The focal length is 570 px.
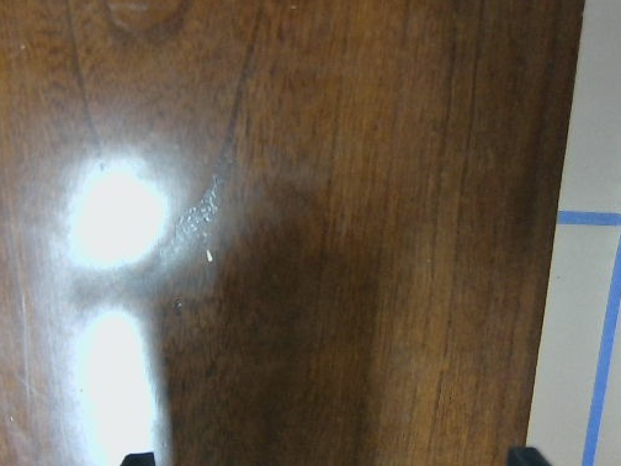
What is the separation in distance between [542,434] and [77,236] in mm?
419

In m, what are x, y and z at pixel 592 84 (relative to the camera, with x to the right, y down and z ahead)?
(0.201, -0.106, 0.424)

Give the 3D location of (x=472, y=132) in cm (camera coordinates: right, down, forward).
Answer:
(5.9, -3.6, 21.2)

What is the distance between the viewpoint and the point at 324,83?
20.6 cm

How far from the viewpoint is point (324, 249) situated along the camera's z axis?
8.56 inches

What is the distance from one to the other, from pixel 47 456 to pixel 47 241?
0.299 ft

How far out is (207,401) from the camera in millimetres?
226

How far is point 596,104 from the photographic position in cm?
42.7

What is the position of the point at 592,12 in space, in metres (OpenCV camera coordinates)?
(0.196, -0.153, 0.414)

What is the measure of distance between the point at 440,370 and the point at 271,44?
140mm

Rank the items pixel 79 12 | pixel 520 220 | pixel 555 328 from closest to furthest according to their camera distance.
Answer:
pixel 79 12, pixel 520 220, pixel 555 328

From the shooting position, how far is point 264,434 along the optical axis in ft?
0.757

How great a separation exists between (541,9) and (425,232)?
87mm

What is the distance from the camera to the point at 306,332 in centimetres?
22.3

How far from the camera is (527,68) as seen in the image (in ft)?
0.686

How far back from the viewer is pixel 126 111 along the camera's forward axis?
20.4 cm

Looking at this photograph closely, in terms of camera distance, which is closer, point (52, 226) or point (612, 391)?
point (52, 226)

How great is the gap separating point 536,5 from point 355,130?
75 millimetres

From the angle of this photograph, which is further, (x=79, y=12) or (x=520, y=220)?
(x=520, y=220)

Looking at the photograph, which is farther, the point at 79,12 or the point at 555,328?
the point at 555,328

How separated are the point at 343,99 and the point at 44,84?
0.347 ft

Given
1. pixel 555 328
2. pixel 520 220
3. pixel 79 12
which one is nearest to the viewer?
pixel 79 12

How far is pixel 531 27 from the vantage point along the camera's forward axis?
207 mm
